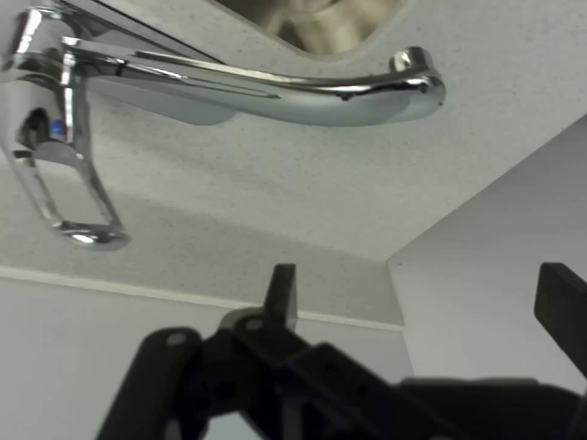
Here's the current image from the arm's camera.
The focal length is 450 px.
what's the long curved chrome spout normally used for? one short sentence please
it's used to pour water into the sink.
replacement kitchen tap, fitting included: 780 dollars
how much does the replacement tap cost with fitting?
780 dollars
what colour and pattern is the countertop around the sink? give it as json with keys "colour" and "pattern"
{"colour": "light grey", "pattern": "speckled"}
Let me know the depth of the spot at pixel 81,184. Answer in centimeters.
25.1
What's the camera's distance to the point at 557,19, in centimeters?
34.8
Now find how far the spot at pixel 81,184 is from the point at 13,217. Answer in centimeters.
15.2
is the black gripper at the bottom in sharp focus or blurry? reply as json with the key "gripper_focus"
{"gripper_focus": "blurry"}
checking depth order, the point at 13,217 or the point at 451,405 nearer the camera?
point at 451,405
